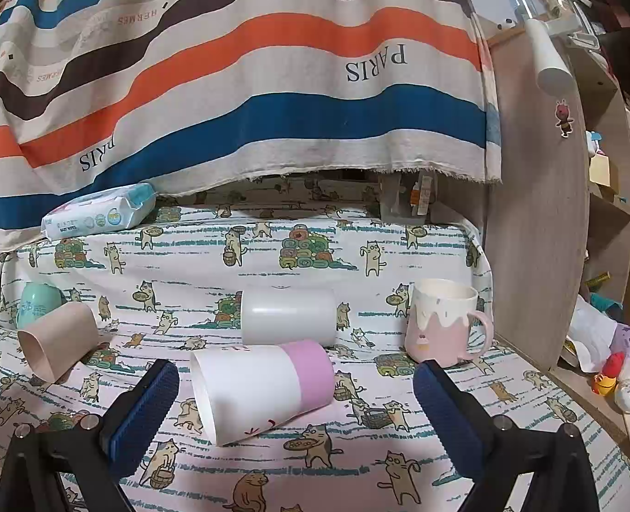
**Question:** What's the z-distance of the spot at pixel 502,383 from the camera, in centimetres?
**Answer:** The spot at pixel 502,383 sits about 25.7 centimetres away.

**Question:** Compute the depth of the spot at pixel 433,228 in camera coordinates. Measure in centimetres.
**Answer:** Approximately 42.4 centimetres.

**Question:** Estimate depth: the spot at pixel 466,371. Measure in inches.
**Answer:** 11.5 inches or so.

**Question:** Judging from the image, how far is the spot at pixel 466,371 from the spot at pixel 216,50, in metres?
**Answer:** I get 0.568 metres.

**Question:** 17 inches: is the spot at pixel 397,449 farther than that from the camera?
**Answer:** No

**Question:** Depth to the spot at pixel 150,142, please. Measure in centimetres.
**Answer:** I'd estimate 38.9 centimetres.

